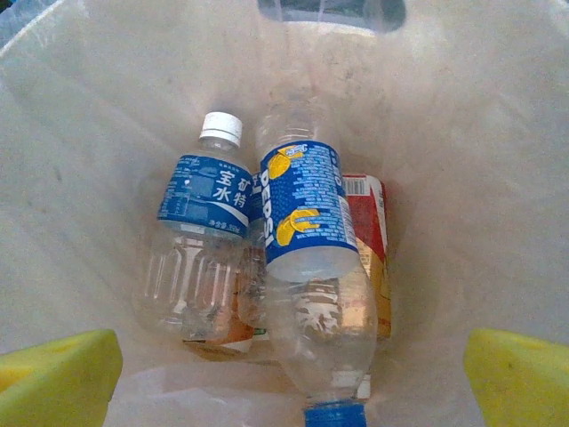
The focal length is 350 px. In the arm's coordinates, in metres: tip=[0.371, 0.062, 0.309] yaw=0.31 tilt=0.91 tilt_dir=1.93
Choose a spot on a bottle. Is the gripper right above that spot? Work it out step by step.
Bottle: at (184, 298)
Spot straight below the gripper: (303, 365)
Gap right in the image ≈ -0.078 m
Gap up in the image ≈ 0.042 m
Image right, in the arm's axes = (cos(yaw), sin(yaw)) = (cos(0.31), sin(0.31)) = (0.952, 0.305)
Image up, in the arm's axes = (-sin(yaw), cos(yaw)) = (-0.305, 0.952)
Move = gap right · image right + gap up · image up = -0.078 · (0.952, 0.305) + 0.042 · (-0.305, 0.952) = (-0.087, 0.016) m
Target = tip + move = (0.371, 0.062) + (-0.087, 0.016) = (0.284, 0.078) m
Distance to move = √((-0.087)² + 0.016²) = 0.088 m
Lined up (within 0.02 m)? 0.088 ≥ 0.02, so no
